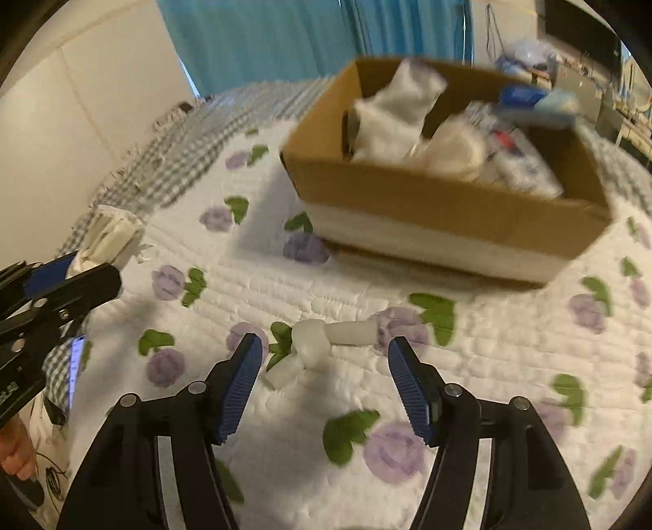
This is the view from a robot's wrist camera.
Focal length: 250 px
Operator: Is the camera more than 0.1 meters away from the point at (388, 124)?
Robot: yes
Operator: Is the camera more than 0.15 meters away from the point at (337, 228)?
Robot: yes
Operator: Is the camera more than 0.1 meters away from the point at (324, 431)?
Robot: yes
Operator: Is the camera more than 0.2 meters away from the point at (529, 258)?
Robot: no
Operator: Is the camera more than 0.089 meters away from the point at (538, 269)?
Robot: yes
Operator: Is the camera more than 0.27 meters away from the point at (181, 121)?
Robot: yes
